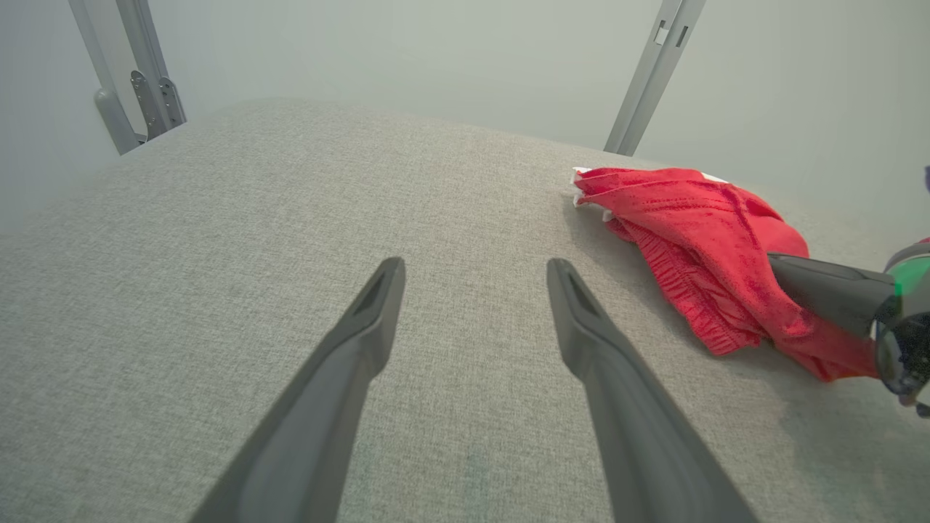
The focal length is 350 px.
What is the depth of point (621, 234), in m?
0.267
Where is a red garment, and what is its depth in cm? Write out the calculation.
Pixel: (705, 229)
Endpoints: (647, 170), (832, 379)
Span in the image = sqrt((832 - 647)^2 + (379 - 170)^2) = 279 px
Real span ≈ 16.5 cm
Depth = focal length * real span / span in the image = 350 * 16.5 / 279 = 20.7 cm
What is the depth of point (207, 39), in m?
0.692
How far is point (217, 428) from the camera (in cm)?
14.9
